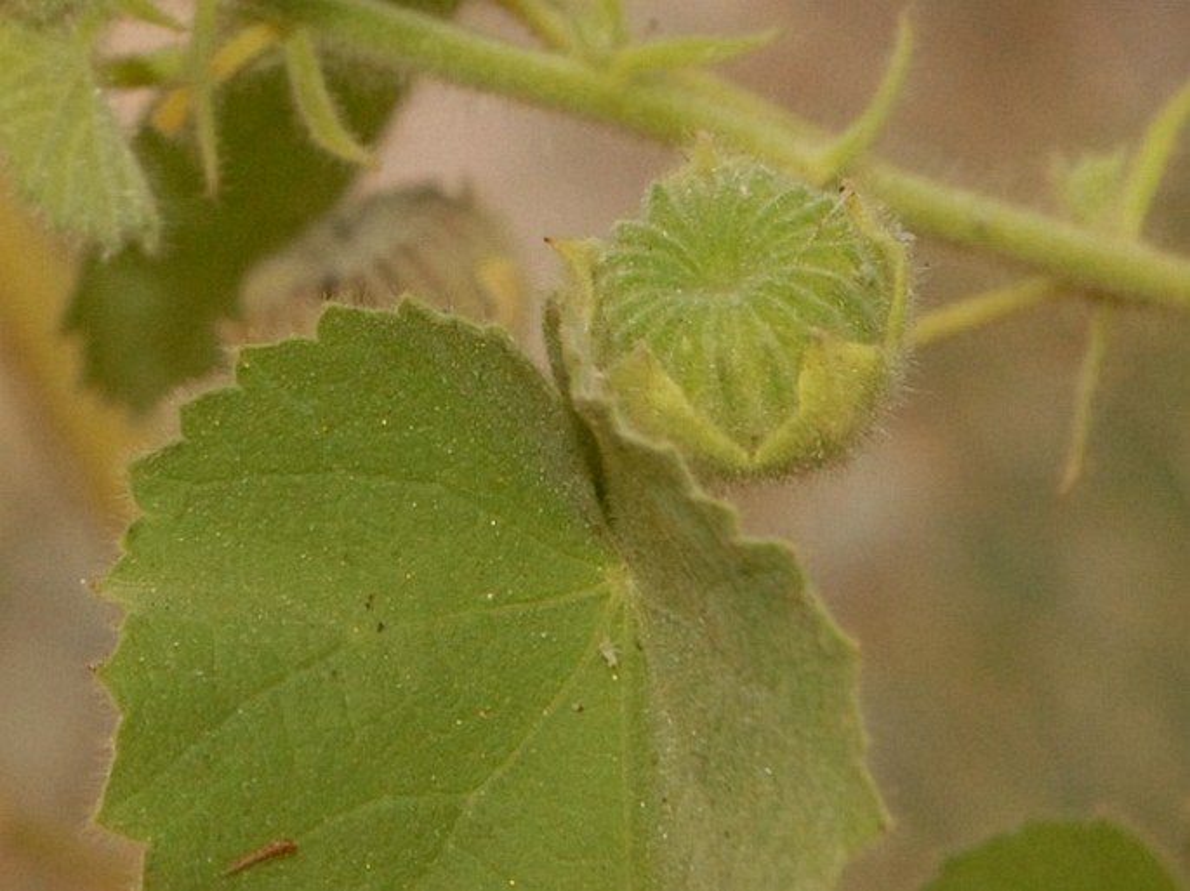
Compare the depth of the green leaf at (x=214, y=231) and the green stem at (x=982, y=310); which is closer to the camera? green stem
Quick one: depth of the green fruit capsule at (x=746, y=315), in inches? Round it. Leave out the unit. 4
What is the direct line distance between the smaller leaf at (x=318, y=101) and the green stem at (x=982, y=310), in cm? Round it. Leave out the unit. 3
